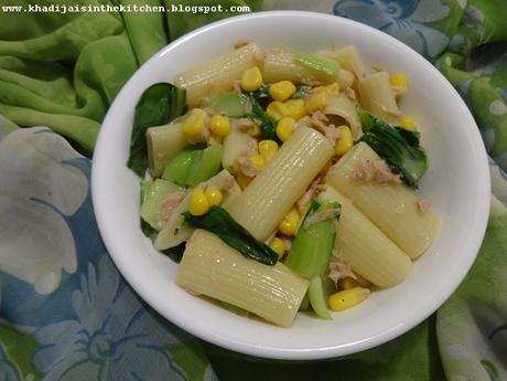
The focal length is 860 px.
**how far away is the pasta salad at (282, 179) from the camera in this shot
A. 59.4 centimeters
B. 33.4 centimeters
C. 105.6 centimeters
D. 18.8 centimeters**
B.

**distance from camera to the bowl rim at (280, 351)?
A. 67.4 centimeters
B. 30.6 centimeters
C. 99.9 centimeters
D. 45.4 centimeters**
B.

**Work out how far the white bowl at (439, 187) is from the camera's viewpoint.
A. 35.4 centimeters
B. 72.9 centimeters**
A.

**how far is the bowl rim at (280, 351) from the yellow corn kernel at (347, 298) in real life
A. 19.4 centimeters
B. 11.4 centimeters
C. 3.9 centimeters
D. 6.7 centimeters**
C.

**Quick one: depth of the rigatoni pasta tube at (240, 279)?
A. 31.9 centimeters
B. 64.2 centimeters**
A.

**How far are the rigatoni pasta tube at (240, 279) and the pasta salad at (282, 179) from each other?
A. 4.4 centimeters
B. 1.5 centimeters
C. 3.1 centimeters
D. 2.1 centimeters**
A.

